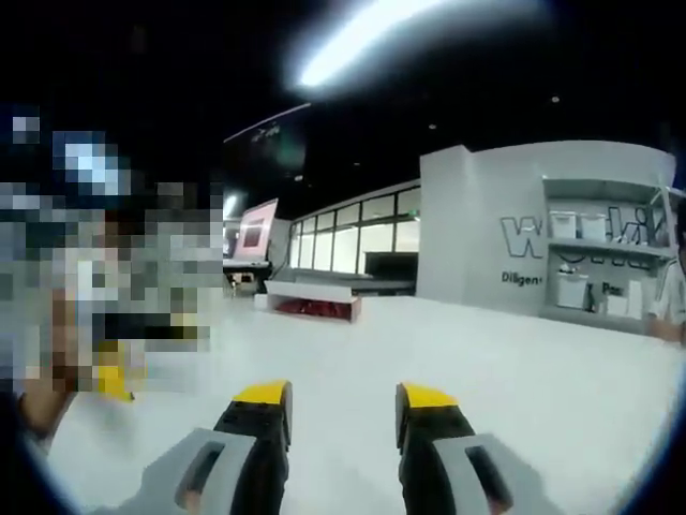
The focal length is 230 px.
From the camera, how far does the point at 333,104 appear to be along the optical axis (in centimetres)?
201.8

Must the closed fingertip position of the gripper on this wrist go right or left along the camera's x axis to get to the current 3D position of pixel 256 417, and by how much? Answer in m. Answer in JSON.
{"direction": "left", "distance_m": 0.045}

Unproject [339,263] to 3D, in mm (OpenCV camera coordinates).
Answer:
(-125, -256, 5029)

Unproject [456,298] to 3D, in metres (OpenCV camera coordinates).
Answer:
(1.294, 0.277, 2.402)

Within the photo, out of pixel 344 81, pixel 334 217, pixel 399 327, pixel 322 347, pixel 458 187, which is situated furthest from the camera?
pixel 334 217

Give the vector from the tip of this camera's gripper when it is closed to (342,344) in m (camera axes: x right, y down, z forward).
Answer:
(-0.015, 0.059, 0.232)

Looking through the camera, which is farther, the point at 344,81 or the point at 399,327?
the point at 344,81

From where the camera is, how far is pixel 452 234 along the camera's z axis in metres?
2.461

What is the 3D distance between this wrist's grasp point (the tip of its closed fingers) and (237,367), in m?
0.193

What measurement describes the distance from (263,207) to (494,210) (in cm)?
240.8

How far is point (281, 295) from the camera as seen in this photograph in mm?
610

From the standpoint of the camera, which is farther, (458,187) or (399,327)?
(458,187)

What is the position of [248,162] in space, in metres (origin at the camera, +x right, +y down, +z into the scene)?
(-0.412, -0.479, 0.815)

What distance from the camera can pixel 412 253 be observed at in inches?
125.04

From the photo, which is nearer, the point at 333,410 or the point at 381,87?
the point at 333,410

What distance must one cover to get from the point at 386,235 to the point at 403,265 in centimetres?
99.7

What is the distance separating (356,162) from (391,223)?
1.298 m

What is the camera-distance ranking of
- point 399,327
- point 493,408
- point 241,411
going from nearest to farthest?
point 241,411, point 493,408, point 399,327

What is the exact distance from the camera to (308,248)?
538.9 centimetres

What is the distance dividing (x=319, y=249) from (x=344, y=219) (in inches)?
37.31

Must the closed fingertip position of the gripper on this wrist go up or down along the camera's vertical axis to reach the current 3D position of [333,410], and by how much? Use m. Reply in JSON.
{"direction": "down", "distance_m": 0.057}

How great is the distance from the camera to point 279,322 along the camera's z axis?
49.8cm

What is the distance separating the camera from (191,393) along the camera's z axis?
0.163 m

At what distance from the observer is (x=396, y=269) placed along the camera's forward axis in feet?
11.062

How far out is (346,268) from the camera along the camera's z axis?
15.918 ft

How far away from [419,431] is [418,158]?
3.574 m

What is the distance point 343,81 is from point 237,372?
2.513 metres
